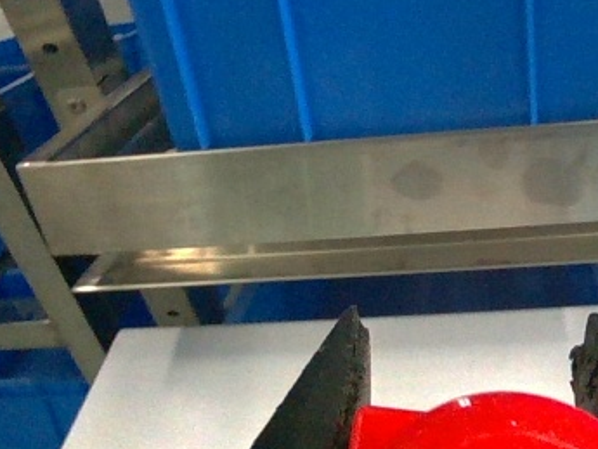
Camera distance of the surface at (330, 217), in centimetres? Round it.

Roughly 44 centimeters.

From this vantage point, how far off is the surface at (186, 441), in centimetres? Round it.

50 centimeters from the camera.

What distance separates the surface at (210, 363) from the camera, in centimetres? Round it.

Maybe 56 centimeters.

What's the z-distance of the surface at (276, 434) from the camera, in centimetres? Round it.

It's 7 centimeters away.

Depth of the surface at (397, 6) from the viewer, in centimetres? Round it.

It's about 35 centimeters away.

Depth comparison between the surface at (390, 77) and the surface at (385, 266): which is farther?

Looks like the surface at (385, 266).

